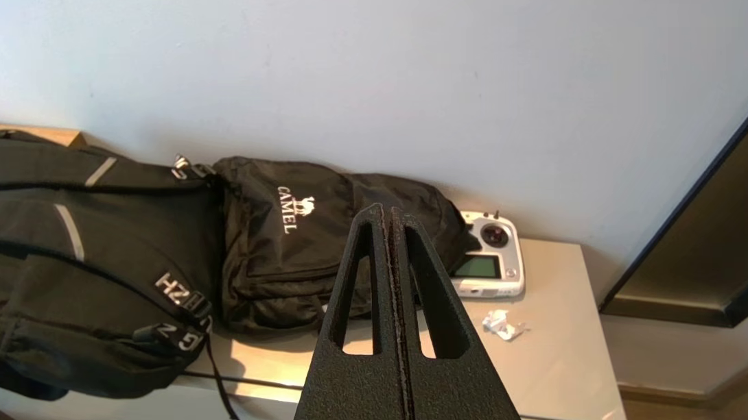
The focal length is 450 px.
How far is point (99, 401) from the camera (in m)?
0.724
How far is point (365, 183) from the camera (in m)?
0.728
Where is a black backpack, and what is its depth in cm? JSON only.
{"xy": [66, 238], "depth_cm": 48.2}
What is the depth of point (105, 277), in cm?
49.3
